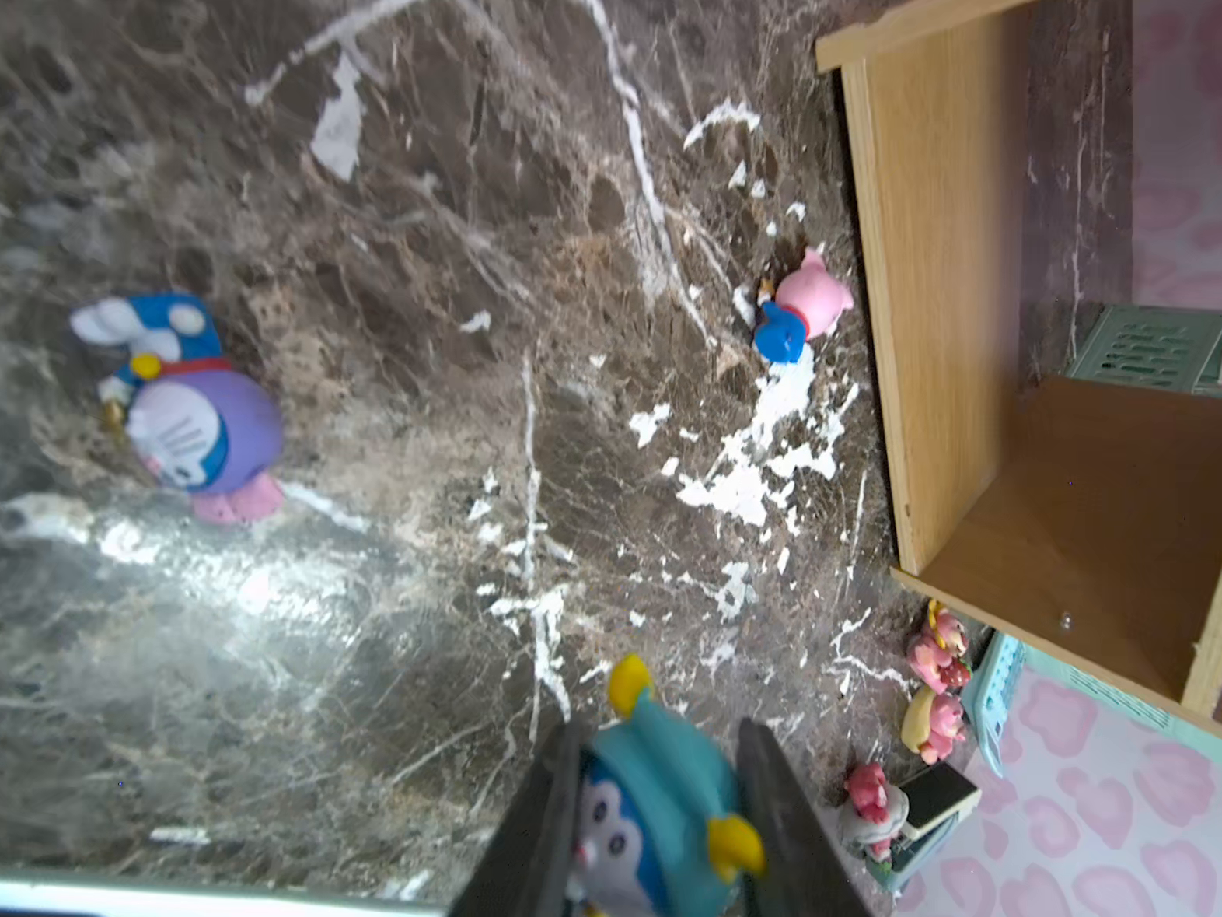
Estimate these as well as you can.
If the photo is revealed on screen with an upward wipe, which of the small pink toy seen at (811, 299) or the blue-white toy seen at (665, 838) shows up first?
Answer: The blue-white toy.
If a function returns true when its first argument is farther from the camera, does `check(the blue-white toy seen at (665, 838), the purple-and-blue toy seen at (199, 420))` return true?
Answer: No.
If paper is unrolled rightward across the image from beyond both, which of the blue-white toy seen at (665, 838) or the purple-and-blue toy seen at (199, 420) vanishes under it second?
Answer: The blue-white toy.
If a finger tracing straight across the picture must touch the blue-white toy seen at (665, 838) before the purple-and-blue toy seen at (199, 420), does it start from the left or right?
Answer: Right.
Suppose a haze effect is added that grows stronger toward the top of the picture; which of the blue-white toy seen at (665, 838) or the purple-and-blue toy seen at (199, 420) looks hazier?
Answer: The purple-and-blue toy.
